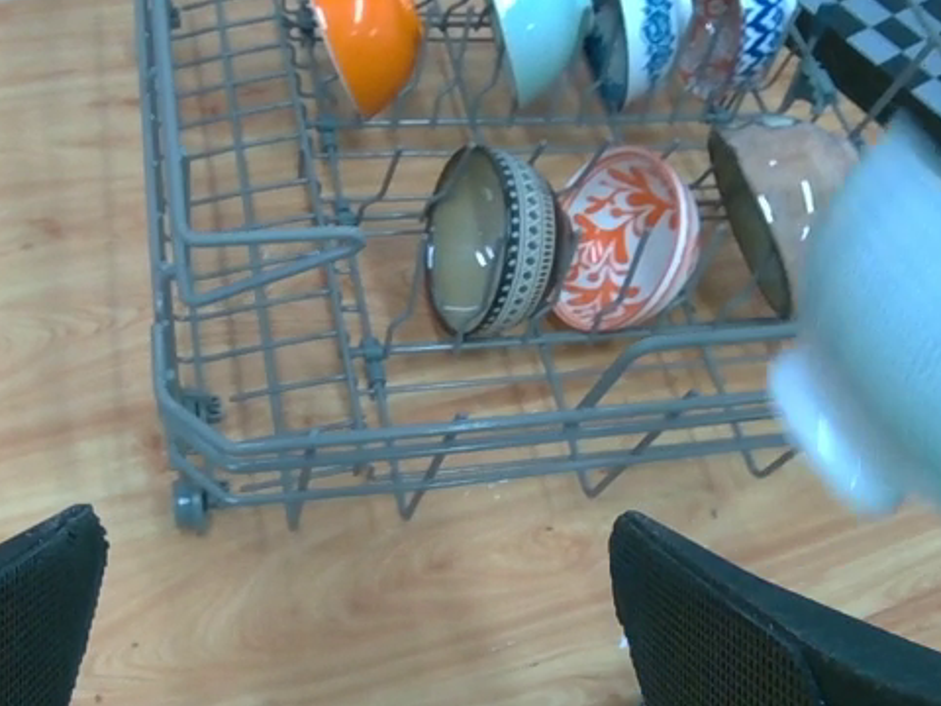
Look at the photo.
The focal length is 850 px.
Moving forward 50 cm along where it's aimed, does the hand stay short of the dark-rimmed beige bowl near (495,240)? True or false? false
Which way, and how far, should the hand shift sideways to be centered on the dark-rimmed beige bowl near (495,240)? 2.8 in right
